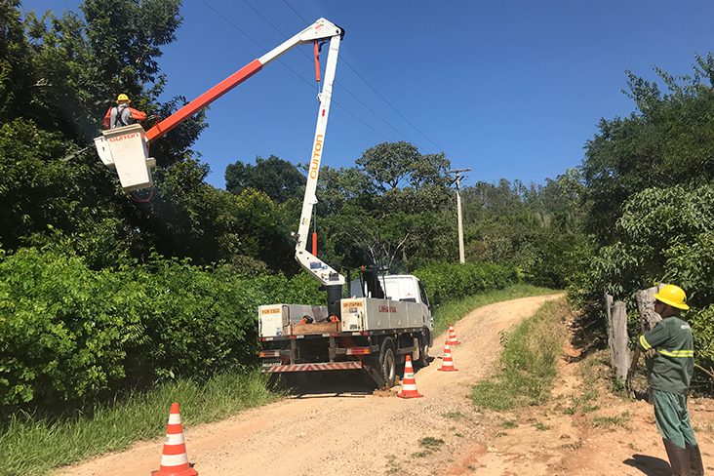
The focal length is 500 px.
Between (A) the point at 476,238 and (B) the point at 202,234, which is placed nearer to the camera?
(B) the point at 202,234

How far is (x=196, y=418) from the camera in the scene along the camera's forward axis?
7715mm

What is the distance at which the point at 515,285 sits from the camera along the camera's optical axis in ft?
129

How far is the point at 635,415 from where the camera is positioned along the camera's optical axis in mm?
6543

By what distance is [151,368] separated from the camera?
8.03 m

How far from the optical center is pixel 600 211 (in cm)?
1798

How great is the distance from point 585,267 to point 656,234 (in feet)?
17.6

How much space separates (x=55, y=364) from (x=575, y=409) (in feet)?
23.7

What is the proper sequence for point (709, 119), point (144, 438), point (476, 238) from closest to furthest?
point (144, 438) → point (709, 119) → point (476, 238)

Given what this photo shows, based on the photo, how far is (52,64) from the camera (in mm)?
13930

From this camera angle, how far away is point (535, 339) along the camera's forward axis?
1295cm

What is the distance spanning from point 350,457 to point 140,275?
15.8 ft

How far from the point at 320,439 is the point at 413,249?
111ft

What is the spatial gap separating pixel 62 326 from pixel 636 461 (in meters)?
6.71

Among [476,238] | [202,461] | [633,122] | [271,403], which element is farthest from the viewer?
[476,238]

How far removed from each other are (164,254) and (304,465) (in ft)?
53.3

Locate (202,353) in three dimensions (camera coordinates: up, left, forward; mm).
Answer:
(-2148, 2873, 9273)

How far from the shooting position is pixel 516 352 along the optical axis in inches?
467

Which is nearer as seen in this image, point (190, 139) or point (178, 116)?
point (178, 116)

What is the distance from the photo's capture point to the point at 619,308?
27.8 feet

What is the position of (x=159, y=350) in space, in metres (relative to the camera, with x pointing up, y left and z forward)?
(-1.81, 3.18, 8.02)

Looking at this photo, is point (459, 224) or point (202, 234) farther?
point (459, 224)

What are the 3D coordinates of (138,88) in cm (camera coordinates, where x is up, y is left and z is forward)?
(565, 826, 1883)
